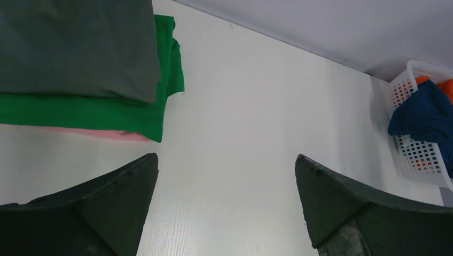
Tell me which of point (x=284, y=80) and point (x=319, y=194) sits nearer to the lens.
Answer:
Point (x=319, y=194).
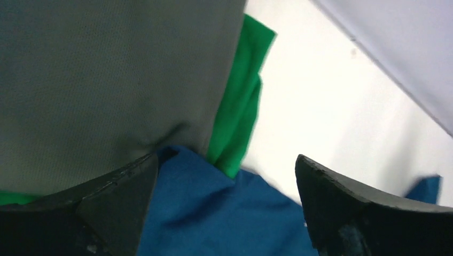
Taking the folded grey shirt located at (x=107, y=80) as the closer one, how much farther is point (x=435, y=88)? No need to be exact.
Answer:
194mm.
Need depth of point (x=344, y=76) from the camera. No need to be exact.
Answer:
283mm.
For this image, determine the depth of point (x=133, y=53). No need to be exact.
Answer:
133mm.
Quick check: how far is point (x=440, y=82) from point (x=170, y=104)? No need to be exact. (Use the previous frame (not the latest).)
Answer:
822mm.
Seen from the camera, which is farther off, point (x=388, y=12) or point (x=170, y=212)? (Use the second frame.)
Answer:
Point (x=388, y=12).
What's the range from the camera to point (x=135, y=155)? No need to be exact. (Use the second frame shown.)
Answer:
144mm.
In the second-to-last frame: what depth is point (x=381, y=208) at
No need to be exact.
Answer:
66mm.
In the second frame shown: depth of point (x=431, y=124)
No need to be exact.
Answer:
361mm.
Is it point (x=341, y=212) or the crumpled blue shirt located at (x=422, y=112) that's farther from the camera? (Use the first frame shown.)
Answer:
The crumpled blue shirt located at (x=422, y=112).
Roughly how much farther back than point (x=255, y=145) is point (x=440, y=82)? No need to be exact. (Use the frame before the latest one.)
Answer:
252mm.
